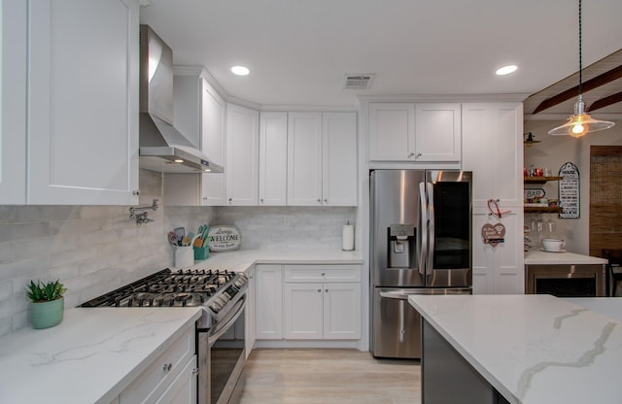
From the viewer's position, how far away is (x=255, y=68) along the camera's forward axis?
226cm

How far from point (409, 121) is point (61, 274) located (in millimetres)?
2840

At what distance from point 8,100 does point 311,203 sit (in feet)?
8.13

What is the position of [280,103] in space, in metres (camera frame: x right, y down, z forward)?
(-0.33, -1.05, 3.04)

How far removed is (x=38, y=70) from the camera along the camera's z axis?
90 cm

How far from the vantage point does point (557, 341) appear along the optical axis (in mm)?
1046

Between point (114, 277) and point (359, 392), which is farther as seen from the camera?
point (359, 392)

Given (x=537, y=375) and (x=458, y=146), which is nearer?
(x=537, y=375)

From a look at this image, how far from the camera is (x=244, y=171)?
2.96 m

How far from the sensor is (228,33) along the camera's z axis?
5.89 feet

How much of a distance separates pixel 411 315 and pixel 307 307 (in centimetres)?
97

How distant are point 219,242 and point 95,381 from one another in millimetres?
2334

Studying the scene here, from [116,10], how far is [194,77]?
934 millimetres

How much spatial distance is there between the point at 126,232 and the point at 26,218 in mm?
645

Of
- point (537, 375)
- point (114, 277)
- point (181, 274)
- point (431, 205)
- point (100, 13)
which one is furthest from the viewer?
point (431, 205)

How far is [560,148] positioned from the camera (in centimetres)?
347

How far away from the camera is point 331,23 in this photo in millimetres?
1687

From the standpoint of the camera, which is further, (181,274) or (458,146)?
(458,146)

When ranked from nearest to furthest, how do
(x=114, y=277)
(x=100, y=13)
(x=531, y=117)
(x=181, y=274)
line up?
(x=100, y=13), (x=114, y=277), (x=181, y=274), (x=531, y=117)

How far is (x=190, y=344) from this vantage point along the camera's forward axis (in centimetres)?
137

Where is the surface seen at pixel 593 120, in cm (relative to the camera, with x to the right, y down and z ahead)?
(158, -45, 159)

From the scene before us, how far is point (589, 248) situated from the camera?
3.44 metres

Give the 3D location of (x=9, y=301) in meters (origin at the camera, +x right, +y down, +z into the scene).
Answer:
(-1.20, 0.40, 1.14)
